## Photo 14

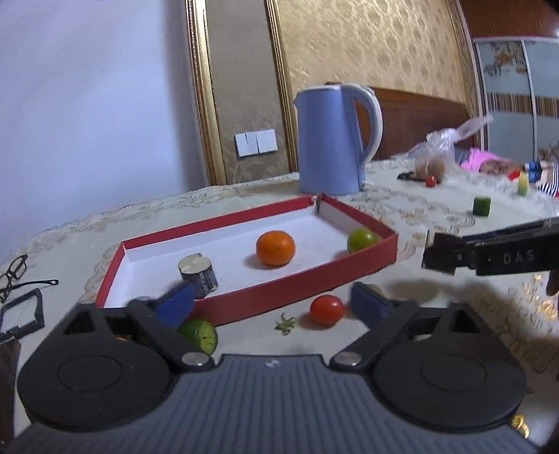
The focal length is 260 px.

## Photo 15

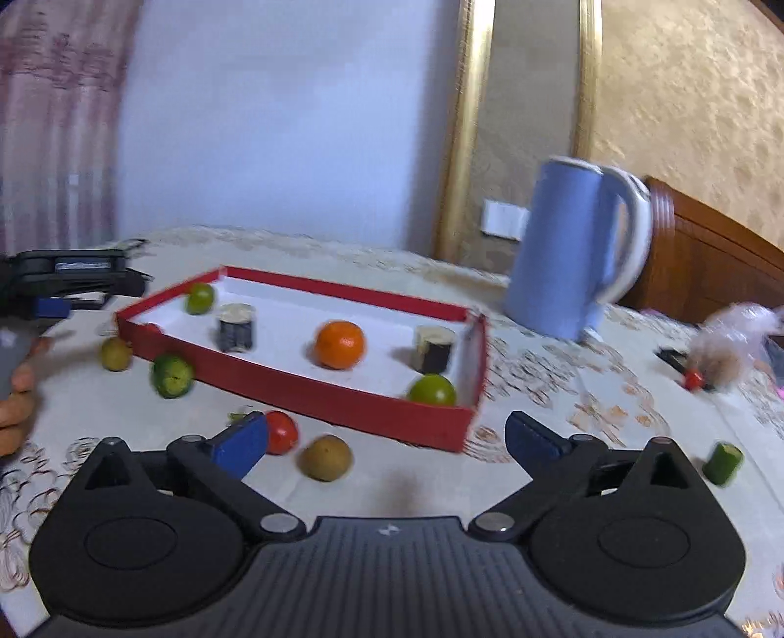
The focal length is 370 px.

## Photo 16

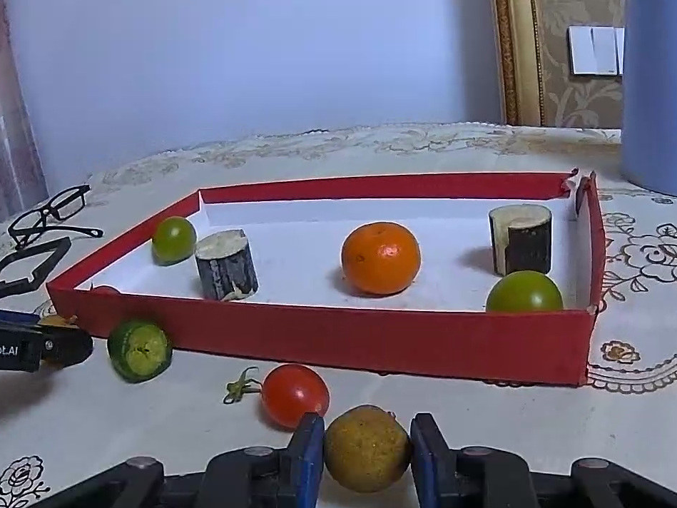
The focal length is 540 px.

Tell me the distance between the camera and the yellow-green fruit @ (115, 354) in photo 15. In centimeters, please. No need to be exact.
~24 centimetres

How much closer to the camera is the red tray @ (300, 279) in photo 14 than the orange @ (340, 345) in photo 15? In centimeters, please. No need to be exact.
7 centimetres

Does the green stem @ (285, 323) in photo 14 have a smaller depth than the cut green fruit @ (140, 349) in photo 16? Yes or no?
yes

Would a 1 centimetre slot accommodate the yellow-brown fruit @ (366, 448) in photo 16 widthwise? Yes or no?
no

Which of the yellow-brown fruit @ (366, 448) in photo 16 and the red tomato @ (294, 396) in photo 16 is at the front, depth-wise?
the yellow-brown fruit

